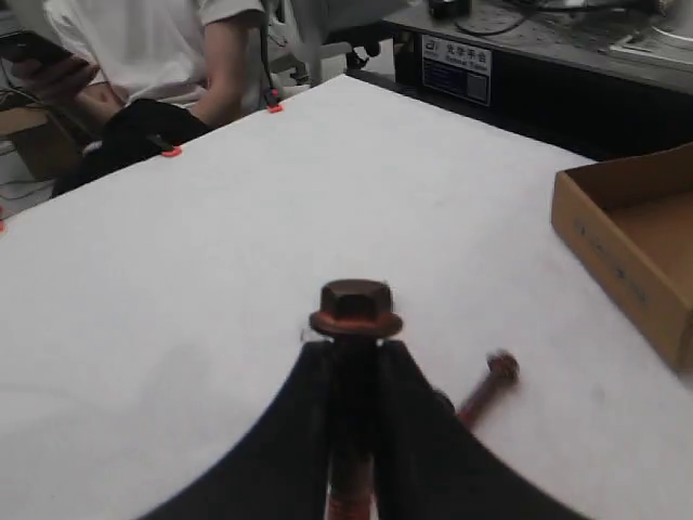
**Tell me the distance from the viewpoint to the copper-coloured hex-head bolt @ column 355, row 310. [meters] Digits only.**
0.109

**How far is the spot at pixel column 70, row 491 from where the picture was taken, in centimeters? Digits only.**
30.2

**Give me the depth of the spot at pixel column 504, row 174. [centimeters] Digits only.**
50.2

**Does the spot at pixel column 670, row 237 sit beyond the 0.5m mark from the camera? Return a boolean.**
False

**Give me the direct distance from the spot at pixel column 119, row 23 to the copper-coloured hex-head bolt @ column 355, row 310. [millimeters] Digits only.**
1070

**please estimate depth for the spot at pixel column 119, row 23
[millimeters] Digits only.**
995

